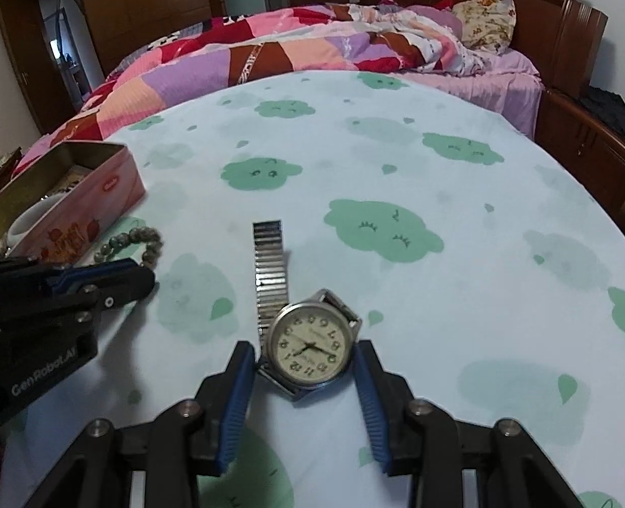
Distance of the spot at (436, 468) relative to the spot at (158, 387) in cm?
12.2 centimetres

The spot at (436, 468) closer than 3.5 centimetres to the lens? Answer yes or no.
no

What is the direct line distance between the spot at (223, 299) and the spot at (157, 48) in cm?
115.6 centimetres

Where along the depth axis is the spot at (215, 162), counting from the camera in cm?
24.8 centimetres

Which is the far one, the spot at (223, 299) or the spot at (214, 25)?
the spot at (214, 25)

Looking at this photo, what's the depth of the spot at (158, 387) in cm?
12.1 centimetres

